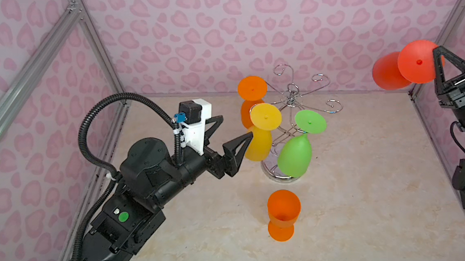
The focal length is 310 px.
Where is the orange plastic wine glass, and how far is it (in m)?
(283, 206), 0.768 m
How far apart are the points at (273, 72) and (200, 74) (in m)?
0.441
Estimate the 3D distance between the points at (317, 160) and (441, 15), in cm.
62.8
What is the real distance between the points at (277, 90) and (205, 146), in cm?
33.1
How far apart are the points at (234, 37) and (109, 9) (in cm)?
41.0
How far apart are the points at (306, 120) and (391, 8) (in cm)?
56.8
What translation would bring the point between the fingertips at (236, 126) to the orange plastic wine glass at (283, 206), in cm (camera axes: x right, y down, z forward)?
11.0, 20.4, 15.7
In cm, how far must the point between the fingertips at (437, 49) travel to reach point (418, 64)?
3.8
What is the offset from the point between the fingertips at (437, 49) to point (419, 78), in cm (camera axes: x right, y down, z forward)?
-2.8, 4.9, 0.8
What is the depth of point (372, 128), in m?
1.125
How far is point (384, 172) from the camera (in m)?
1.014
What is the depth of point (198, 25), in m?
1.036
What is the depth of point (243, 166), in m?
1.018
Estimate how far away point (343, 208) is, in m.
0.926
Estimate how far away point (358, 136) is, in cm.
110.3
